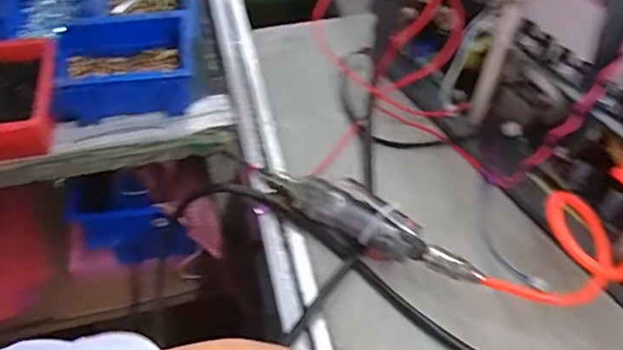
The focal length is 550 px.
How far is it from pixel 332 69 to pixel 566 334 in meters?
0.398

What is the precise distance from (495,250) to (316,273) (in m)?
0.194

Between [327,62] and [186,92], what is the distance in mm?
181

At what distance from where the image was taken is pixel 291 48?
0.734 meters

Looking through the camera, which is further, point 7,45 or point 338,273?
point 7,45

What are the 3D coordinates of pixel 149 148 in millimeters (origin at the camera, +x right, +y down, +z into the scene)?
(-183, -30, 618)

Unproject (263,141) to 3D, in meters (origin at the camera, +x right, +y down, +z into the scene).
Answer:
(-0.058, -0.040, 0.658)

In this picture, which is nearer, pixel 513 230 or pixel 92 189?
pixel 513 230

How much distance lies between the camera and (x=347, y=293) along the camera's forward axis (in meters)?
0.525

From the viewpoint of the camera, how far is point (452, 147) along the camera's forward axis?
2.074 ft

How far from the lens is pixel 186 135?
62.0cm

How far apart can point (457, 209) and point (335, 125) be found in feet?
0.569

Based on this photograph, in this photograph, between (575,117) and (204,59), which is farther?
(204,59)

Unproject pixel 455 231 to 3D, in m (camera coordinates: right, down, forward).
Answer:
(0.154, 0.060, 0.584)

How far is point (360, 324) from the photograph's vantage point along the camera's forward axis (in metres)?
0.518

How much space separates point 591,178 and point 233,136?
389 mm

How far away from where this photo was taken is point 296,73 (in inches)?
27.80

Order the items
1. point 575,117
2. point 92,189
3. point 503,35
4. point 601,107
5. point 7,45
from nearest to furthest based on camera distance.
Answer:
1. point 575,117
2. point 601,107
3. point 503,35
4. point 7,45
5. point 92,189

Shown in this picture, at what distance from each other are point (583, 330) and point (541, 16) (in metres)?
0.303

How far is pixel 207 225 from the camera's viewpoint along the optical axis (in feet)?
2.433

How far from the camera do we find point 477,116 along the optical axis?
653 millimetres

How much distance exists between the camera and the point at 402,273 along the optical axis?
0.532 m

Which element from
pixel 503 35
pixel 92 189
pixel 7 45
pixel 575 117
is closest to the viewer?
pixel 575 117
